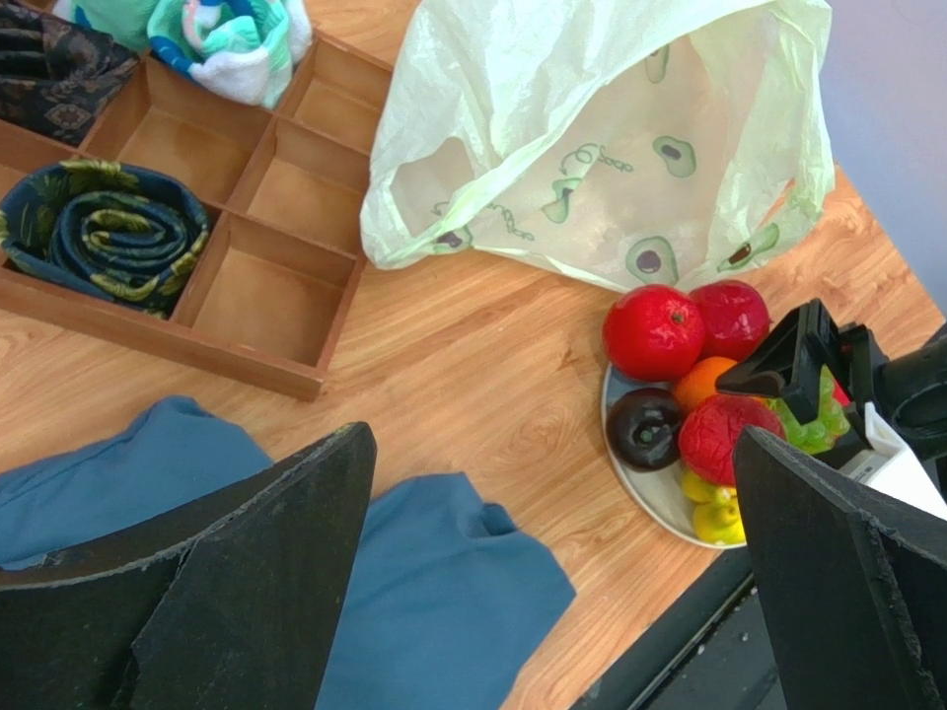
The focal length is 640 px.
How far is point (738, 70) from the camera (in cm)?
52.7
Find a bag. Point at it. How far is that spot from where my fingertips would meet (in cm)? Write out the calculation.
Where the fingertips would meet: pixel (553, 442), depth ≈ 14.9 cm
Bag: pixel (602, 146), depth ≈ 60.1 cm
Forward = object depth − fingertip depth = 60.1 − 14.9 = 45.2 cm
Right of the fingertips ≈ 4.4 cm
Down from the fingertips ≈ -22.1 cm
Straight-line distance = √(forward² + right² + down²) = √(45.2² + 4.4² + (-22.1)²) = 50.5 cm
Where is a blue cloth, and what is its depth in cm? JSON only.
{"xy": [462, 590], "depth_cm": 38.1}
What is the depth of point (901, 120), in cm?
78.6
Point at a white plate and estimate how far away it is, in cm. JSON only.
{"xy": [650, 486], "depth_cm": 50.9}
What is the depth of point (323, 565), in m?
0.12
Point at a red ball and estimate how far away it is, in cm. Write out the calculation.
Location: (654, 331)
Edges: (602, 333), (704, 333)
Size in pixels = 704 − 602 = 102 px
Actual size ≈ 7.9 cm
Distance from the camera = focal length × actual size ÷ size in pixels = 640 × 7.9 ÷ 102 = 49.6 cm
